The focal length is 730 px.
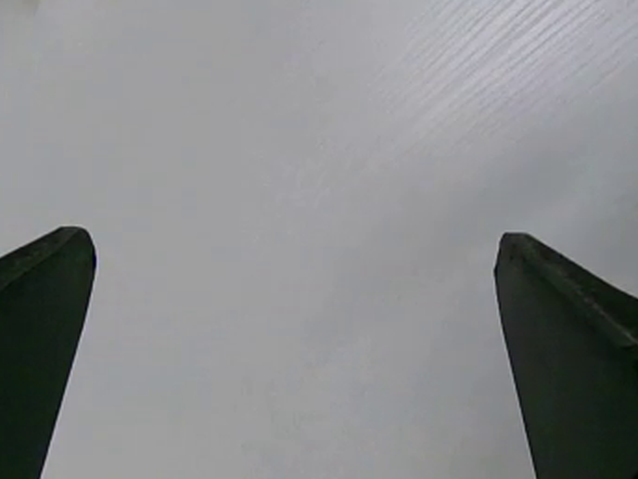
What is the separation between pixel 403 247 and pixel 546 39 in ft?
0.423

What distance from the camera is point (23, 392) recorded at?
12.1 cm

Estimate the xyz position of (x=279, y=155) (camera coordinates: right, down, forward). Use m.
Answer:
(-0.023, -0.049, 0.417)

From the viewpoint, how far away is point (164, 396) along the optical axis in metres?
0.483

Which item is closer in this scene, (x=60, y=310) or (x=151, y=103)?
(x=60, y=310)

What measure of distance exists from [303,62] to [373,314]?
0.145 metres

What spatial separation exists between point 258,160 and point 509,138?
145 millimetres

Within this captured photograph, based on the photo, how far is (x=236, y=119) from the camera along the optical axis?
1.397ft

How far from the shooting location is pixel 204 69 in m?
0.430

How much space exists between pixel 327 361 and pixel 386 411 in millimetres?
43

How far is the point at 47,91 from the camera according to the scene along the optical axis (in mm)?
488

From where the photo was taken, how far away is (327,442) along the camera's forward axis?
0.433 m

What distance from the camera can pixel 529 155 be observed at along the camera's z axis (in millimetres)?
356

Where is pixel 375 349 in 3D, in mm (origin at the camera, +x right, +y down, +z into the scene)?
(31, 60, 410)

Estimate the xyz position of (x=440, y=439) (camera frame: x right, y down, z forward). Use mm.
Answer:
(65, 106, 402)

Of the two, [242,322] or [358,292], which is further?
[242,322]

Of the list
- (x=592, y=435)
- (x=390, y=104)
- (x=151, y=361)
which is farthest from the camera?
(x=151, y=361)

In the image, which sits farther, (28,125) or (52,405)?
(28,125)

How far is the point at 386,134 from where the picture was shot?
0.386 meters

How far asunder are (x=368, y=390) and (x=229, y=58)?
206mm

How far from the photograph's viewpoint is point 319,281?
41.9 cm

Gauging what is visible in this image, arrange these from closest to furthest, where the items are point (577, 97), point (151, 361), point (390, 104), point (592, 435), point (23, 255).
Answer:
point (592, 435) → point (23, 255) → point (577, 97) → point (390, 104) → point (151, 361)

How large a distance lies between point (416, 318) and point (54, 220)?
0.866 ft
